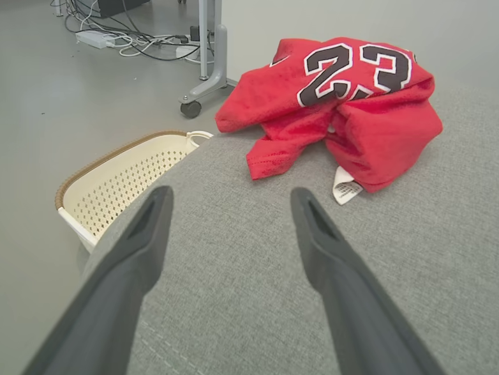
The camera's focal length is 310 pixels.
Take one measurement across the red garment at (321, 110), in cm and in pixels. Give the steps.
True span ≈ 18.8 cm
Edges: (226, 100), (441, 123)
Span in pixels = sqrt((441 - 226)^2 + (123 - 100)^2) = 216 px
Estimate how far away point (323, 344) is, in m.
0.16
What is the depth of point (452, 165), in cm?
25.9
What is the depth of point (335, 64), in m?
0.25
